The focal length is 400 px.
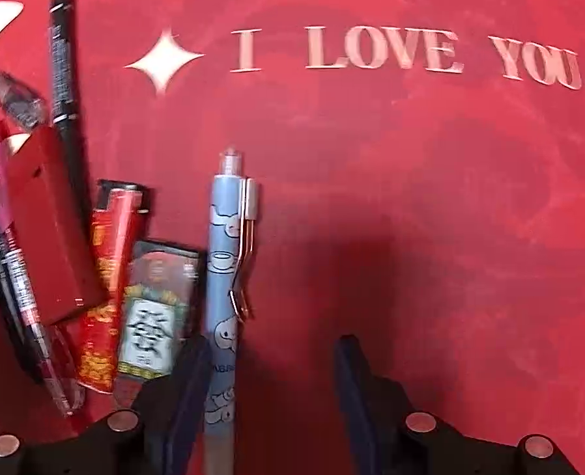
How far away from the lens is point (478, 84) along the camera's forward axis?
131 millimetres

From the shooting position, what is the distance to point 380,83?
13.3 cm

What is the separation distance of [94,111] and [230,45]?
59mm

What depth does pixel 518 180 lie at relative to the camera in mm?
129

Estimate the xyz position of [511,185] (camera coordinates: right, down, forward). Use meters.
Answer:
(0.079, -0.019, 0.129)

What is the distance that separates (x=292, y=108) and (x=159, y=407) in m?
0.103

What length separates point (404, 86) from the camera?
13.2 centimetres

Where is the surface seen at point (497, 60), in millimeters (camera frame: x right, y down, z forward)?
(80, -68, 130)

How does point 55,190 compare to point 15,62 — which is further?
point 15,62

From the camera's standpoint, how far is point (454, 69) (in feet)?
0.430

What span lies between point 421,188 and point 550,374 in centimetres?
9.0

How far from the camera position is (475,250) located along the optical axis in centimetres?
13.0

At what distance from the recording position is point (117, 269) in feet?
0.419

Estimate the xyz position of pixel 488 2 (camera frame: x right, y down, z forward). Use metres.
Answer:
(0.082, -0.096, 0.131)

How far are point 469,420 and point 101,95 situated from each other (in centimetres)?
18.9

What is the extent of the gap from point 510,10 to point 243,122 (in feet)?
0.400

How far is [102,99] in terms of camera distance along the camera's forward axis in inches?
5.48

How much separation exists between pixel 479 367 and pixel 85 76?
0.191m

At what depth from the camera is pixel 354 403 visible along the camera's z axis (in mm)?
85
